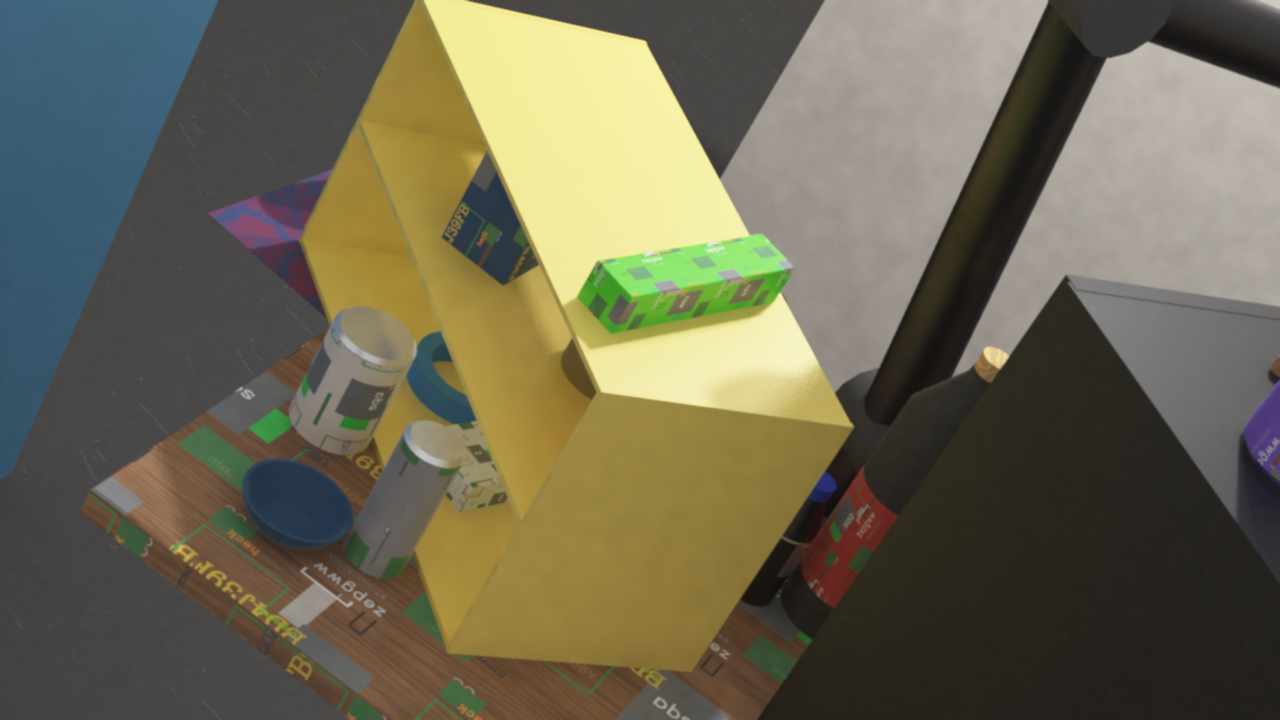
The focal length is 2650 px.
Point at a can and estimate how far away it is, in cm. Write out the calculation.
Position in the image: (352, 380)
Edge pixels: (318, 448), (386, 314)
Size in the image = sqrt((386 - 318)^2 + (448 - 314)^2) = 150 px
Actual size ≈ 12.5 cm
Distance from the camera = focal length * actual size / size in the image = 2650 * 12.5 / 150 = 220.8 cm
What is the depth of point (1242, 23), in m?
2.17
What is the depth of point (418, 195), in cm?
231.3
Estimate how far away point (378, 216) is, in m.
2.45
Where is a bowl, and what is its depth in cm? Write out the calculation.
Position in the image: (295, 504)
Edge pixels: (243, 479), (347, 531)
Size in the image = sqrt((347 - 243)^2 + (531 - 479)^2) = 116 px
Actual size ≈ 9.2 cm
Distance from the camera = focal length * actual size / size in the image = 2650 * 9.2 / 116 = 210.2 cm
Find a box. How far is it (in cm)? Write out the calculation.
Position in the image: (684, 282)
Edge pixels: (679, 247), (692, 317)
Size in the image = sqrt((692 - 679)^2 + (317 - 247)^2) = 71 px
Actual size ≈ 5.6 cm
Distance from the camera = focal length * actual size / size in the image = 2650 * 5.6 / 71 = 209.0 cm
